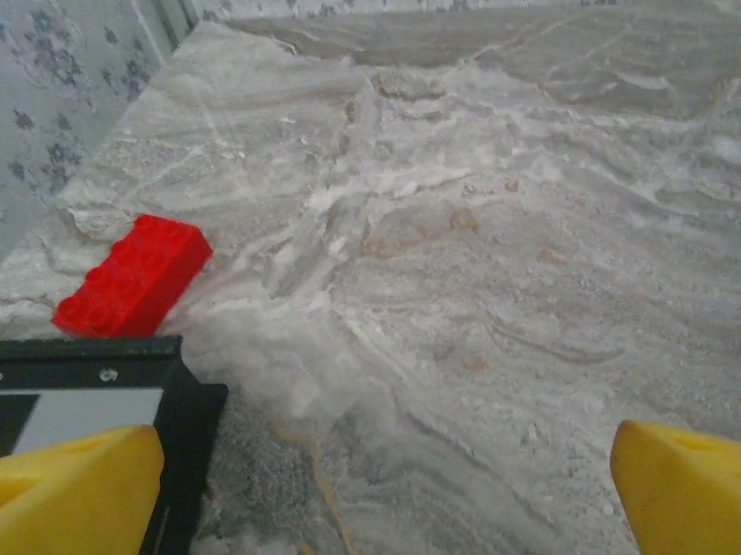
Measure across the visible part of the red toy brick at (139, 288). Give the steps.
True size ~ 3.5 cm
Opposite edges: (106, 258), (167, 313)
Apparent size = sqrt((167 - 106)**2 + (313 - 258)**2) = 82 px
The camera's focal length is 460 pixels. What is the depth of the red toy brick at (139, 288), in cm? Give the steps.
Depth = focal length * true size / apparent size = 460 * 3.5 / 82 = 19.6 cm
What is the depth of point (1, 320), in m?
0.21
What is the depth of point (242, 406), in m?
0.17
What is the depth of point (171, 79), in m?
0.33
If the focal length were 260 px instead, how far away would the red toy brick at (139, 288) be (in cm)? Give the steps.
Depth = focal length * true size / apparent size = 260 * 3.5 / 82 = 11.1 cm
